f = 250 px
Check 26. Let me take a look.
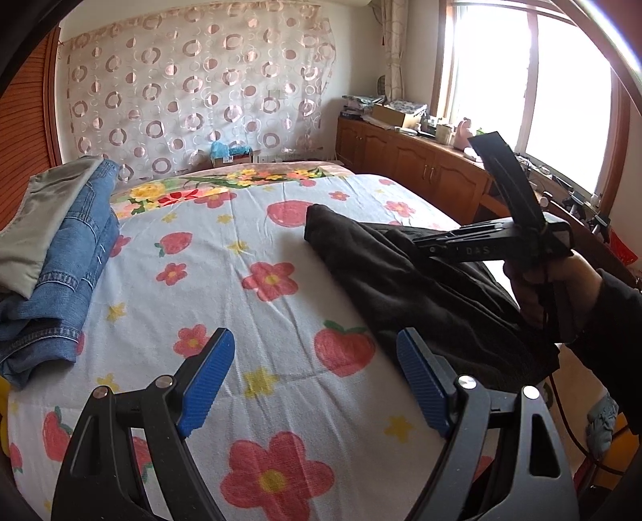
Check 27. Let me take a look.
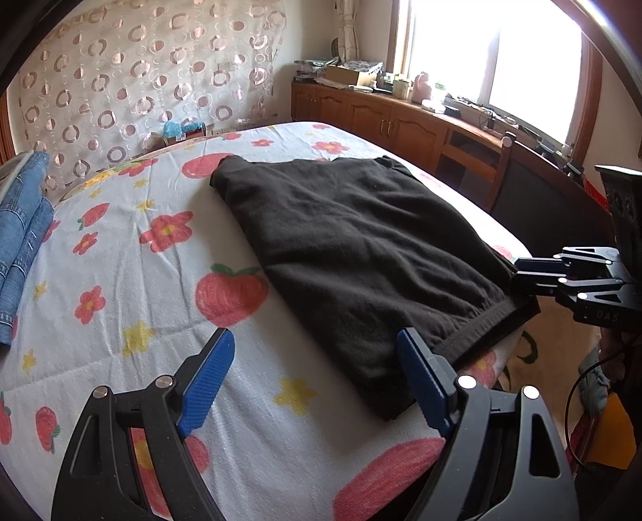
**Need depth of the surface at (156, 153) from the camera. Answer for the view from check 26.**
1494 mm

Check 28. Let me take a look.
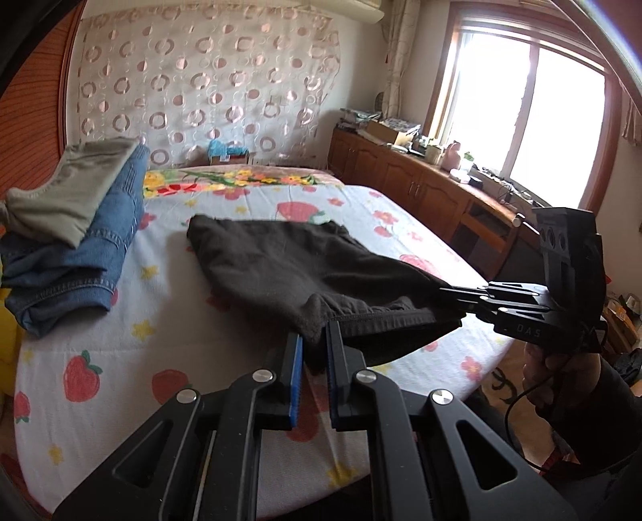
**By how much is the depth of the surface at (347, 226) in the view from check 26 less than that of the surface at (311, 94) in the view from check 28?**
1495 mm

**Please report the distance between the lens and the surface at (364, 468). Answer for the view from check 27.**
90 mm

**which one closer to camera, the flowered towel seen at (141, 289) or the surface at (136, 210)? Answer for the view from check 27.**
the flowered towel seen at (141, 289)

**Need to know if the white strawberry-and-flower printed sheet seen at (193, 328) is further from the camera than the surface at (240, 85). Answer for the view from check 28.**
no

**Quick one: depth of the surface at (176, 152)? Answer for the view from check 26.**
1576 mm

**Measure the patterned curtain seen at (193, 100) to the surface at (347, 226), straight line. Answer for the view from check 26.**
1912 mm

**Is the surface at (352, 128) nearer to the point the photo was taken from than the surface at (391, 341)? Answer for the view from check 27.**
no

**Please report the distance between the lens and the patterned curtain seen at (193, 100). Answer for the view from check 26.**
1381 mm

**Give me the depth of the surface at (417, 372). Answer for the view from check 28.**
216 mm

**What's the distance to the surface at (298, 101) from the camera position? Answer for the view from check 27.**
1800 mm

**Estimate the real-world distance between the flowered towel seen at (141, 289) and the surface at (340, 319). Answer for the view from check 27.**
142 mm

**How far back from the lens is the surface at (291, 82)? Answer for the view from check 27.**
1722 mm

